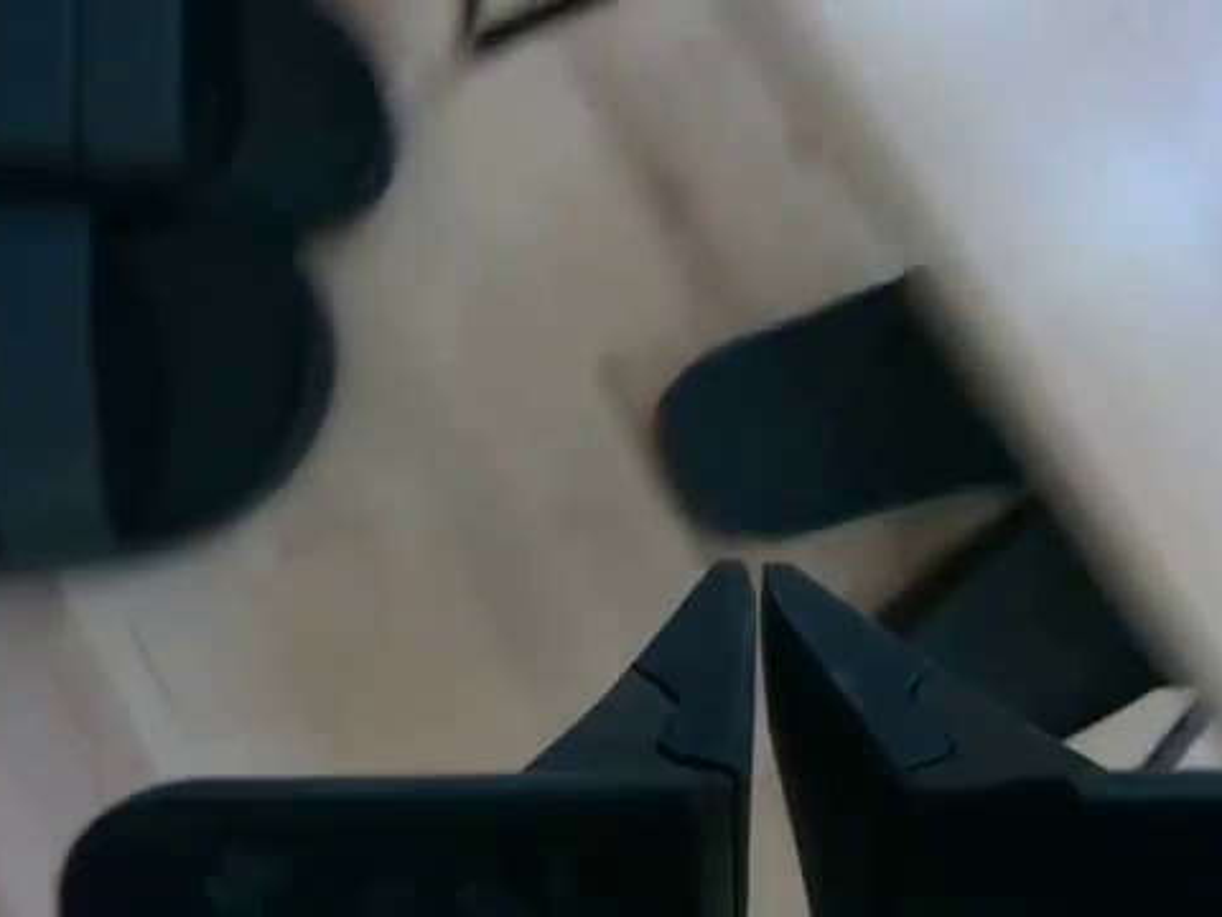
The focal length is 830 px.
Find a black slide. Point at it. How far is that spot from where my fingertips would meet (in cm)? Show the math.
Where the fingertips would meet: pixel (777, 601), depth: about 10.9 cm
Black slide: pixel (108, 352), depth: about 23.3 cm
Forward = object depth - fingertip depth = 23.3 - 10.9 = 12.4 cm
Right of the fingertips: about -17.8 cm
Down from the fingertips: about -4.9 cm
Total distance = sqrt(forward^2 + right^2 + down^2) = sqrt(12.4^2 + (-17.8)^2 + (-4.9)^2) = 22.2 cm
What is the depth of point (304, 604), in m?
0.26
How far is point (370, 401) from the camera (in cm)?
27.7
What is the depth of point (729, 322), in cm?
32.5
